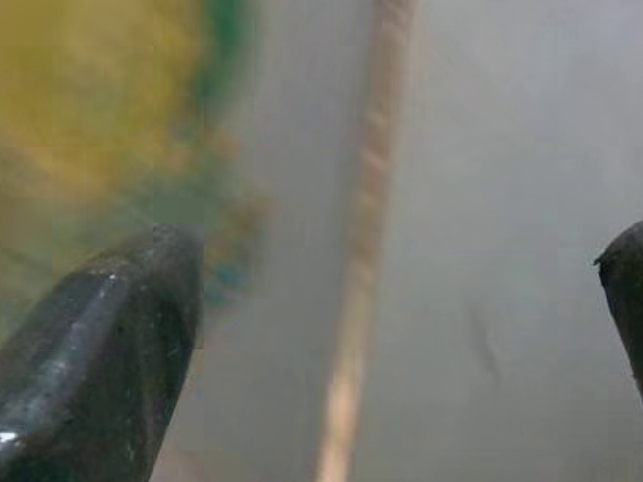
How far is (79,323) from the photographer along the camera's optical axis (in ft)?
0.228

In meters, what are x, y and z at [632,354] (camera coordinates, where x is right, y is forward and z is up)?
(0.045, 0.093, -0.017)

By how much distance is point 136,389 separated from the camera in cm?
7.8

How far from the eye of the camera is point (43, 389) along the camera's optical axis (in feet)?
0.205

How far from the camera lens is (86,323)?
0.228 ft

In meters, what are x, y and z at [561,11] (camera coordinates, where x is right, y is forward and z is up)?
(0.191, 0.497, 0.183)

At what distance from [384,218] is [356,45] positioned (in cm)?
14.9

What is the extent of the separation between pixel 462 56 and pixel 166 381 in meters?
0.463

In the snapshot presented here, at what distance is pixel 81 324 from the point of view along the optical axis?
0.069m

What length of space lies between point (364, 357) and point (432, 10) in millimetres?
327

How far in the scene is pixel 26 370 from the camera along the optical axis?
0.064 m

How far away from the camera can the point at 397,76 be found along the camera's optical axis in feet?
1.641

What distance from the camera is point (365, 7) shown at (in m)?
0.475

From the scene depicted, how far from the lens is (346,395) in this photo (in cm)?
65.7

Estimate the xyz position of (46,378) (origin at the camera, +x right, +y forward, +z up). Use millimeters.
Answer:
(-26, 63, -13)
